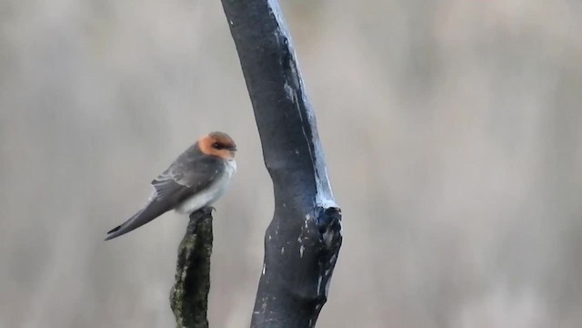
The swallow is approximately 40 mm in width.
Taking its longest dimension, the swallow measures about 118 mm.
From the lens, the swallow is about 745 mm away.
